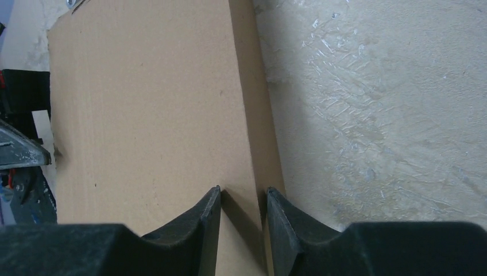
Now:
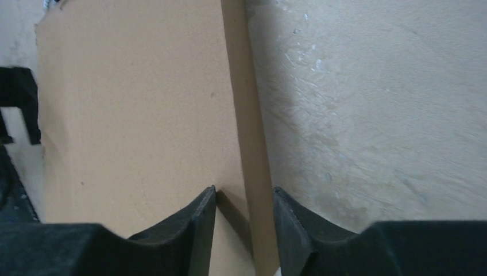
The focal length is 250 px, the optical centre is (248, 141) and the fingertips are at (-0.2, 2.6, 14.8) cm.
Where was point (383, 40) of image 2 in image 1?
[440, 21]
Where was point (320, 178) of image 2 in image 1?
[362, 175]
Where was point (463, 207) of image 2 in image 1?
out of view
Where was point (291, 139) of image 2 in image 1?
[328, 132]
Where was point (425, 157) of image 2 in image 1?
out of view
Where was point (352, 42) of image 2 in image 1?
[402, 25]
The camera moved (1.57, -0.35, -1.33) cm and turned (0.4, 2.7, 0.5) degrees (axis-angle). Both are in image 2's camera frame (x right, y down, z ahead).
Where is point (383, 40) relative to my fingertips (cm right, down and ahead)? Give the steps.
In image 1: (440, 21)
Lens distortion: small
Without the rotation = (440, 21) rotated by (-0.4, -2.7, -0.5) degrees = (420, 26)
Parallax in x = 420 - 383 = 37 px
Pixels from centre = 420 - 248 = 172 px
Depth = (focal length * move right - pixels from centre * move ahead) / parallax = (250 * 1.57 - 172 * (-1.33)) / 37 = (392.5 - (-228.76)) / 37 = 621.26 / 37 = 16.8 cm
Right of the camera: about 9.2 cm
Down from the camera: about -6.9 cm
From the fingertips = (right, down, depth) - fingertips = (9.2, -6.9, 16.8) - (-0.2, 2.6, 14.8) = (9.4, -9.5, 2.0) cm
Between the fingers? no
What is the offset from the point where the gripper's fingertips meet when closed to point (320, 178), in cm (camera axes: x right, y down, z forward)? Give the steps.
In image 1: (362, 175)
Lens distortion: small
Without the rotation = (362, 175) rotated by (-0.4, -2.7, -0.5) degrees = (348, 175)
Parallax in x = 348 - 320 = 28 px
Pixels from centre = 348 - 248 = 100 px
Depth = (focal length * move right - pixels from centre * move ahead) / parallax = (250 * 1.57 - 100 * (-1.33)) / 28 = (392.5 - (-133)) / 28 = 525.5 / 28 = 18.8 cm
Right of the camera = (x - centre x) * depth / focal length = (320 - 248) * 18.8 / 250 = 5.4 cm
Down from the camera = (y - centre y) * depth / focal length = (178 - 141) * 18.8 / 250 = 2.8 cm
From the fingertips = (right, down, depth) - fingertips = (5.4, 2.8, 18.8) - (-0.2, 2.6, 14.8) = (5.6, 0.2, 4.0) cm
Between the fingers? no
